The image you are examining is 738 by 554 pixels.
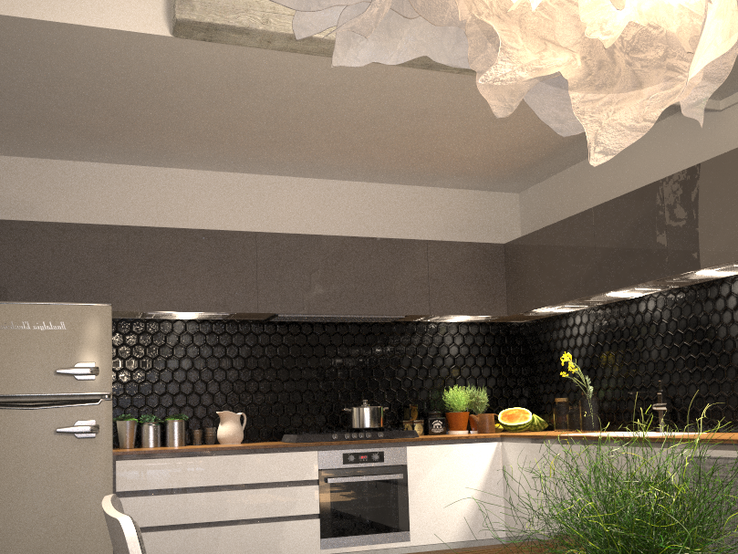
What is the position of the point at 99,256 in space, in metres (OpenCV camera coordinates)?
(-1.61, -0.12, 4.84)

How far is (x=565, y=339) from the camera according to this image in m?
5.69

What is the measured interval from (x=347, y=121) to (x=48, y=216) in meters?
1.99

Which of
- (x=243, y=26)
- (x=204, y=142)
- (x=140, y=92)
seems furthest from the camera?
(x=204, y=142)

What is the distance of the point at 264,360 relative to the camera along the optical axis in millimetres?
5424

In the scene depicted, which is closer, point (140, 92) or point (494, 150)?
point (140, 92)

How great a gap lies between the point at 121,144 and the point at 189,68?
1.20 m

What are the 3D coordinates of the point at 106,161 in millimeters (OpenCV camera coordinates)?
(-1690, -741, 5251)

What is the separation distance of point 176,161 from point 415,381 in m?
2.24

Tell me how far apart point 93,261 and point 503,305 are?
9.11 feet

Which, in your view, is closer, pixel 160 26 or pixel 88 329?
pixel 160 26

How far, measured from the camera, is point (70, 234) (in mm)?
4800

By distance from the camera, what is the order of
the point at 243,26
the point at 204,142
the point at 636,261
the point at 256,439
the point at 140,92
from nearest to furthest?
the point at 243,26 → the point at 140,92 → the point at 636,261 → the point at 204,142 → the point at 256,439

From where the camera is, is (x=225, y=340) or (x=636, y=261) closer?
(x=636, y=261)

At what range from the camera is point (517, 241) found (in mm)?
5686

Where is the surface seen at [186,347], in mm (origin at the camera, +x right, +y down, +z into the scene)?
(-1195, 460, 5256)

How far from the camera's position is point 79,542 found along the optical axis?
4.19 m

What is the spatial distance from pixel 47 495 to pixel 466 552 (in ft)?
10.0

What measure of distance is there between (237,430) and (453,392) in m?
1.66

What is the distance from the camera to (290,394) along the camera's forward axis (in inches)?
215

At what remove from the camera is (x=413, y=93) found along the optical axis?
4362mm

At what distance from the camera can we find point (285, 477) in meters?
4.74

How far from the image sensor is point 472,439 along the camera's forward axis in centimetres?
526
